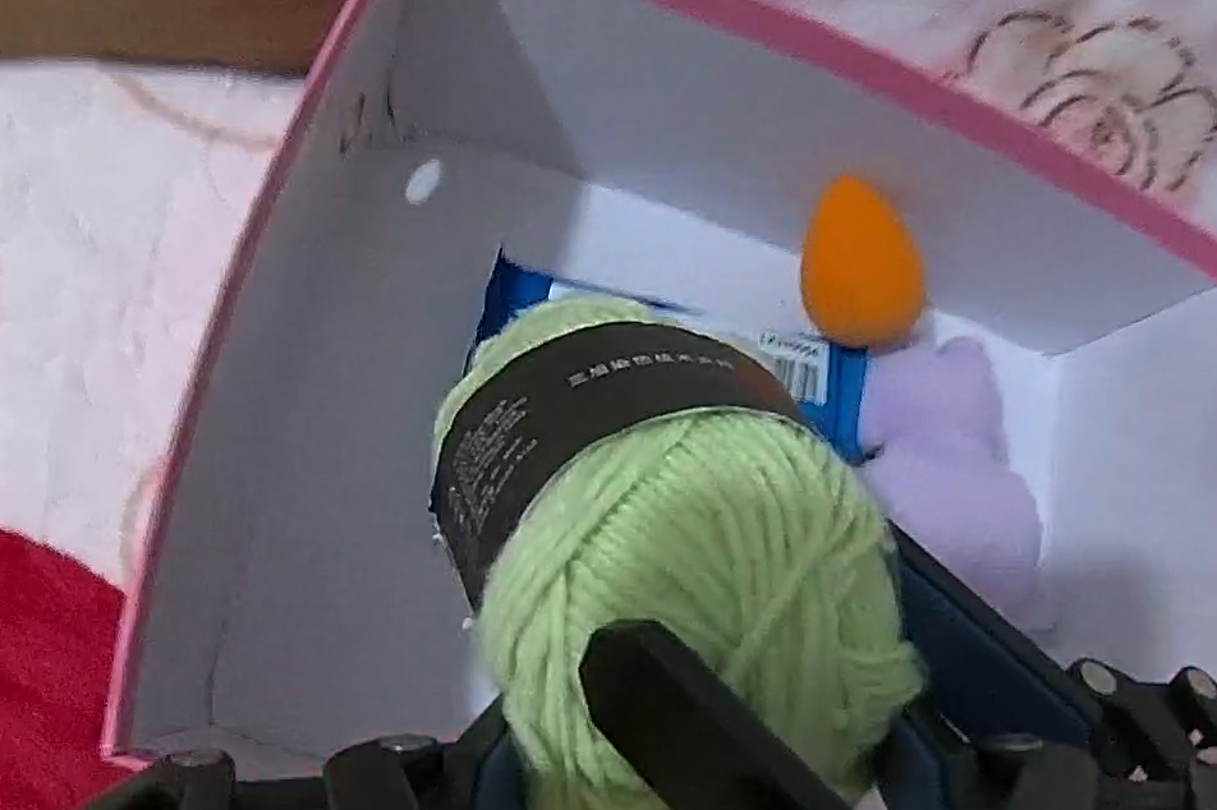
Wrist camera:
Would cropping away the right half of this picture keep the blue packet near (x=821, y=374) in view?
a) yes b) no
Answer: b) no
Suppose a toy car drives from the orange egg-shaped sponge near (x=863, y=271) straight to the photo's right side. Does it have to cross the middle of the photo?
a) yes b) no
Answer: b) no
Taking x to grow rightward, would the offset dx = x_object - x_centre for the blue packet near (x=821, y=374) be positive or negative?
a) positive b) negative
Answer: a) positive
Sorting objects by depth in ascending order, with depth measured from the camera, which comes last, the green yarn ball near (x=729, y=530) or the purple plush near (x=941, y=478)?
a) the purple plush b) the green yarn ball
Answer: a) the purple plush
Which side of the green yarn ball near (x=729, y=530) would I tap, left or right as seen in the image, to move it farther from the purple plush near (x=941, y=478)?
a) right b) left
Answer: a) right
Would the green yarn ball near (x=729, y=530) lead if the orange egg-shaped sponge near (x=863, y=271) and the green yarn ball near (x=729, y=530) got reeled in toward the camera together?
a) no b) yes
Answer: b) yes
